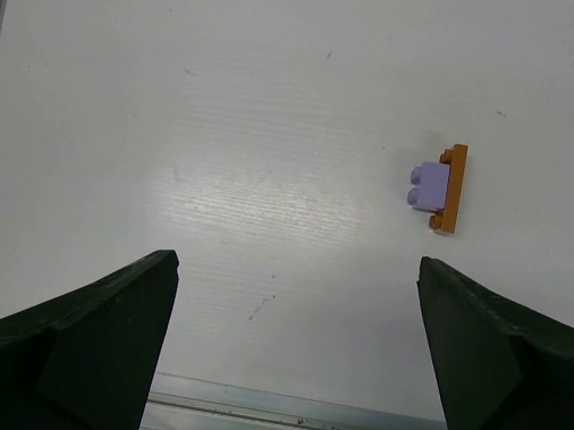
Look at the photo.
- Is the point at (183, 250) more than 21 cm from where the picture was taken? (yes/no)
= Yes
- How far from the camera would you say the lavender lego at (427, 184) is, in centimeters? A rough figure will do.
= 31
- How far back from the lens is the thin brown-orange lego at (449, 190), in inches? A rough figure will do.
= 12
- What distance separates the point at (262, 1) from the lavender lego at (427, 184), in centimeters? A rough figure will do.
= 20
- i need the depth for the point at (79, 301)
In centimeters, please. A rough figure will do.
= 10
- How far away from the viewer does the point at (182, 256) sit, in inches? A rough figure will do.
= 14
